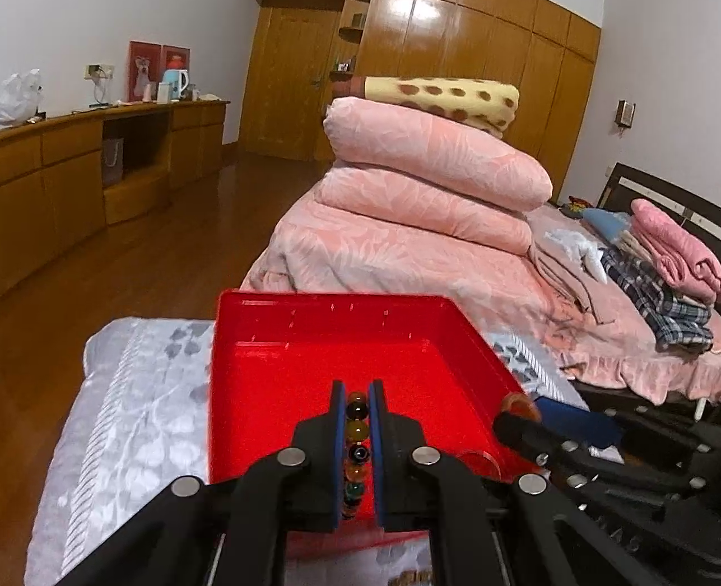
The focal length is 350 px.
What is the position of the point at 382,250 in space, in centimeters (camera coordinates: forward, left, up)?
(77.3, -4.9, 9.6)

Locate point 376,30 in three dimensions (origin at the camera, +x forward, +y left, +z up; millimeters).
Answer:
(2449, -154, 2375)

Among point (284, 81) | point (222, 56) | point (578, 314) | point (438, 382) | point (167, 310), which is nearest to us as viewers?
point (438, 382)

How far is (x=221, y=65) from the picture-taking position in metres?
2.570

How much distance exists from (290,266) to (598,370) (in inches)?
34.37

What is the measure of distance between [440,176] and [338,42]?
2940 millimetres

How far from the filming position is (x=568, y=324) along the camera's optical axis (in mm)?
758

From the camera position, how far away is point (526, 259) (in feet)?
3.035

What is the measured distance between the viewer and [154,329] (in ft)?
1.061

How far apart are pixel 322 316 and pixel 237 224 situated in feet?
5.352

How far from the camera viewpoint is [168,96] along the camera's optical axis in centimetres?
159.3

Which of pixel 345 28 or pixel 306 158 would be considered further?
pixel 306 158

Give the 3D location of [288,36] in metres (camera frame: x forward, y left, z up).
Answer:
(2.868, 0.757, 2.739)

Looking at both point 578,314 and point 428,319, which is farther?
point 578,314

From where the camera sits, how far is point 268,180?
263.1 centimetres

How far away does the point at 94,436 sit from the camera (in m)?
0.198

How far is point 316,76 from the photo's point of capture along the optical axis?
306.6 cm

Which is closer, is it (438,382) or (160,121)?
(438,382)

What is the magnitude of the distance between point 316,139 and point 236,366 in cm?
355.0

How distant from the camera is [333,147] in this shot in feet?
2.861

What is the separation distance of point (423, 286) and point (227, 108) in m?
3.332

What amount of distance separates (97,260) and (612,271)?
6.871 ft

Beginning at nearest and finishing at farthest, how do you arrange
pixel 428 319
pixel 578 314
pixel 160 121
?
pixel 428 319 < pixel 578 314 < pixel 160 121
